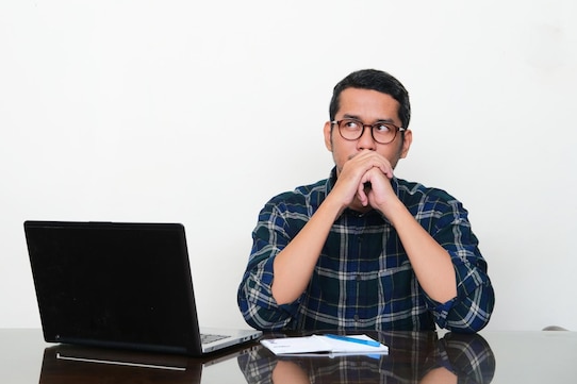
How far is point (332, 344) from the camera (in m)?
1.540
